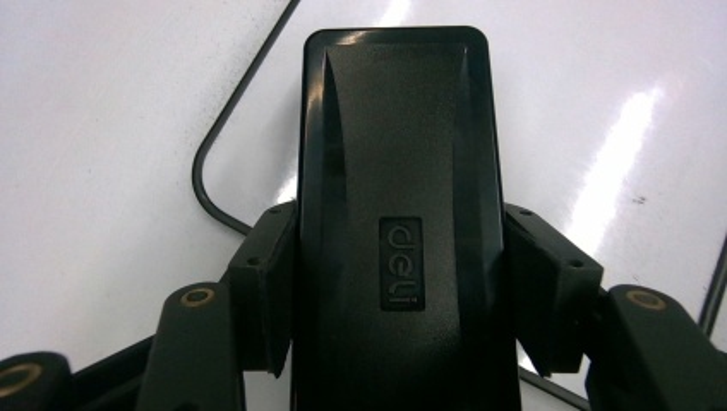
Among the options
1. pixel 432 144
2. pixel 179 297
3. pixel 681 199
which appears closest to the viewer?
pixel 179 297

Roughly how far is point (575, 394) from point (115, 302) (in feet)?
0.48

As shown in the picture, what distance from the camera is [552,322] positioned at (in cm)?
6.6

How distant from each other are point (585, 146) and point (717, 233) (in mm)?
45

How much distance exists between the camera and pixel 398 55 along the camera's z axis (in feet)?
0.30

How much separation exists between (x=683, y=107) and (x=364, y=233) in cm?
11.6

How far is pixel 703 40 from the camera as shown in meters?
0.12

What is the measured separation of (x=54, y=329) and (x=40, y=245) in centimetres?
3.0

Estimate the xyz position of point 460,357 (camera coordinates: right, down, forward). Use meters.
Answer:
(0.019, 0.030, 0.073)

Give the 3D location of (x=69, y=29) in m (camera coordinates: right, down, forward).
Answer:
(-0.118, -0.071, 0.148)

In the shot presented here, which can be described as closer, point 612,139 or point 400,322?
point 400,322

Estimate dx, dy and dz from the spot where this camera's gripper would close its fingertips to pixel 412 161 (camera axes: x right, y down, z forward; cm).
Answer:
(0.1, -1.7, -3.0)

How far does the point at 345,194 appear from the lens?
0.08 m

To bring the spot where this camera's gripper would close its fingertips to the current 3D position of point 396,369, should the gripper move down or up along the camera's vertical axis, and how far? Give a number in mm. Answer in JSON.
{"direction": "down", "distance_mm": 24}

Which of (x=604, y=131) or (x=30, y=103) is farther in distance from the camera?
(x=30, y=103)

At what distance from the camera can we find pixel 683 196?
113mm

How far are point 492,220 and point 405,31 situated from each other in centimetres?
5.1

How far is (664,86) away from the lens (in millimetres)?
121

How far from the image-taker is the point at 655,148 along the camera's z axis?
0.12 metres

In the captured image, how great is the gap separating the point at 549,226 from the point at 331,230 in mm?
47

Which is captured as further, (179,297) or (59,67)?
(59,67)

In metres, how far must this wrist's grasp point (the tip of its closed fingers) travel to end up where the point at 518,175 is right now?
0.04

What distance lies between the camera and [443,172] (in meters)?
0.08

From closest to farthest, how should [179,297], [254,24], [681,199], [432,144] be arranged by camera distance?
[179,297], [432,144], [681,199], [254,24]

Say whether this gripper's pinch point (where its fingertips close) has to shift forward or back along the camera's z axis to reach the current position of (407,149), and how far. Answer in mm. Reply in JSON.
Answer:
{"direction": "back", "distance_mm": 29}

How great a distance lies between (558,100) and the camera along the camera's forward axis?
0.403 ft

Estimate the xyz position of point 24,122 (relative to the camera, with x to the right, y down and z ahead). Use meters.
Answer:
(-0.129, -0.032, 0.141)
